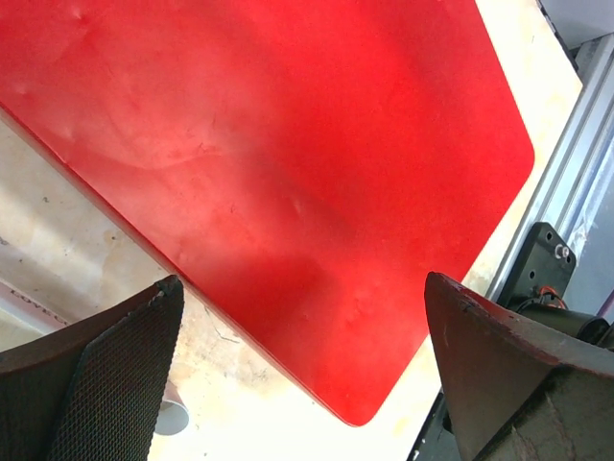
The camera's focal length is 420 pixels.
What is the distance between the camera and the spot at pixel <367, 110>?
18.9 centimeters or so.
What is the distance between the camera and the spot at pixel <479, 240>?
23.1 centimeters or so.
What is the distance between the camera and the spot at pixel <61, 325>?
19.1 centimeters or so.
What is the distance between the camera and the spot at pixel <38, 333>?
18.9 centimeters or so.
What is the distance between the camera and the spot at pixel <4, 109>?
11.9 centimeters or so.
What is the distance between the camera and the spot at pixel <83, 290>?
19.7 centimeters or so.
